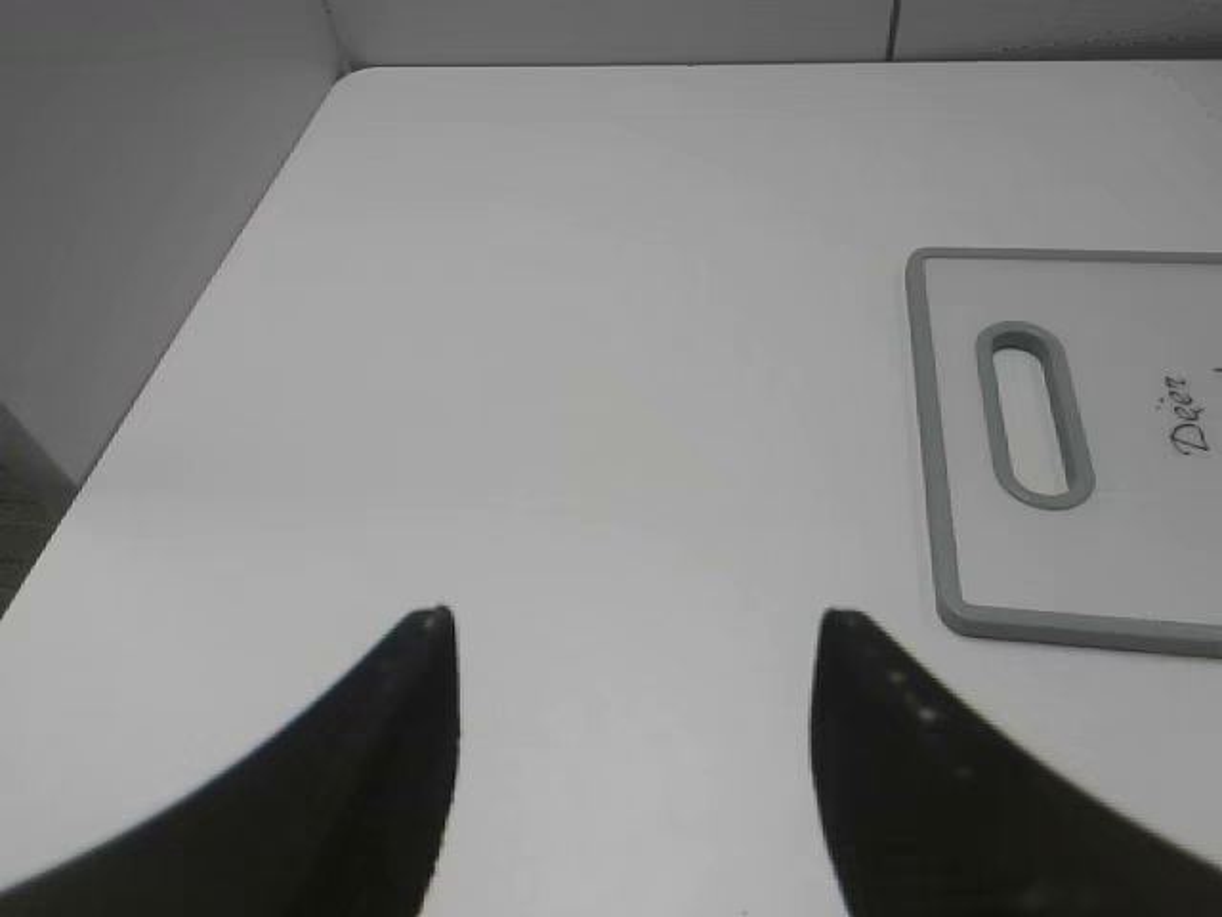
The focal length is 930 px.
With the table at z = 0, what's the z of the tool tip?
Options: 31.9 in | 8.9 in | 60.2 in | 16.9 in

8.9 in

